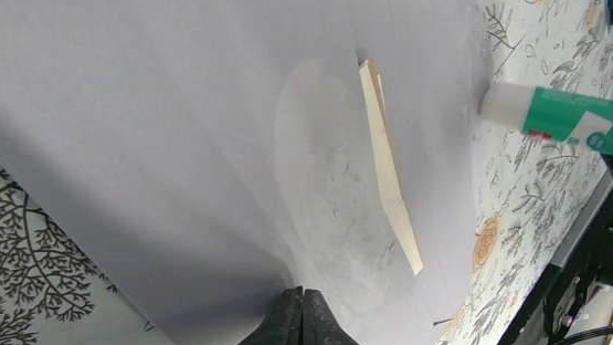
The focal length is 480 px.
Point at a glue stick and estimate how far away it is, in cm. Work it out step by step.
Location: (568, 117)
Endpoints: (572, 143), (581, 95)
Size in pixels = √((581 − 572)² + (143 − 95)²) = 49 px
Real size ≈ 1.8 cm
Distance from the camera = focal length × real size / size in pixels = 480 × 1.8 / 49 = 17.6 cm
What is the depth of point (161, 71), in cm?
9.8
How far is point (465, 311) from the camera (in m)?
0.271
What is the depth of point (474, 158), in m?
0.216
